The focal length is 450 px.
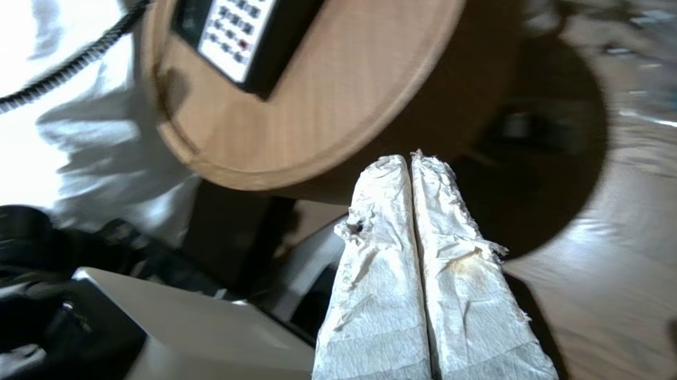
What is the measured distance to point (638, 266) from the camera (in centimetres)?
73.4

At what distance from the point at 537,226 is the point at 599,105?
249 millimetres

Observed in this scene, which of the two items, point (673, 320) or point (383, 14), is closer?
point (383, 14)

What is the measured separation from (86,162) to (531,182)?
2.529 ft

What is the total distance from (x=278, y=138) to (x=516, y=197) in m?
0.608

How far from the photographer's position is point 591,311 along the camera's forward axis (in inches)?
30.47

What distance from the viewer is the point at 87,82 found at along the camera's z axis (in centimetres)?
66.6

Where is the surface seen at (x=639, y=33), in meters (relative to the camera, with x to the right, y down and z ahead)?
(0.527, -0.276, 0.757)

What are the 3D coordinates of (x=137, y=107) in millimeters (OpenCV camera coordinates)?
(-306, -126, 715)

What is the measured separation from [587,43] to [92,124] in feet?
2.789

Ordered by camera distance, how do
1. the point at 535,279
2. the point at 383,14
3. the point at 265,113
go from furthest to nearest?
the point at 535,279, the point at 265,113, the point at 383,14

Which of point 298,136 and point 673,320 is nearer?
point 298,136

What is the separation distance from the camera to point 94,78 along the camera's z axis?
66.6cm

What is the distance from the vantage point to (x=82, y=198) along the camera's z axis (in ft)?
2.361

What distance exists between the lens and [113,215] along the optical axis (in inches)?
29.49

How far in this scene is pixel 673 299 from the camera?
27.38 inches

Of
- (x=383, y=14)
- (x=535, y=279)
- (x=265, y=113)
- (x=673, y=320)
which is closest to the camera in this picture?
(x=383, y=14)

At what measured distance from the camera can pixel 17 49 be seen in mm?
637

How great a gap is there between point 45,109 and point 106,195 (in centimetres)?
15.0

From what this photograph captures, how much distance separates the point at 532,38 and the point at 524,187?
29.7cm

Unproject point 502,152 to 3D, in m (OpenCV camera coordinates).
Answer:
(0.331, -0.076, 0.898)

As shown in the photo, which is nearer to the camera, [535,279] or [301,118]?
[301,118]

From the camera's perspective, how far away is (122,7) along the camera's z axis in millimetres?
648
